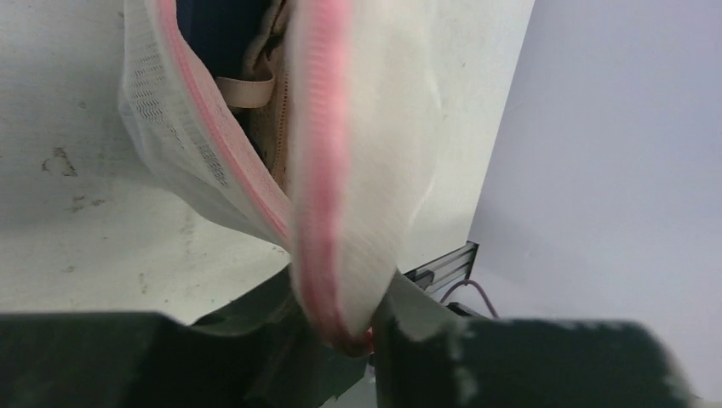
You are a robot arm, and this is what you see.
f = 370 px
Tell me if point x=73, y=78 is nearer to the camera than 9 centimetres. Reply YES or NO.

NO.

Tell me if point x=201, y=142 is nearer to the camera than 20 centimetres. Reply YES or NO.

YES.

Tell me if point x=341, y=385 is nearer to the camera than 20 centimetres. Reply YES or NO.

NO.

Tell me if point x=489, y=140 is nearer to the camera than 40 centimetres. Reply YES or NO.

NO.

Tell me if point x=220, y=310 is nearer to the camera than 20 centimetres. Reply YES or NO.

YES.

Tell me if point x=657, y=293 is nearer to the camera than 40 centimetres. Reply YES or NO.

NO.

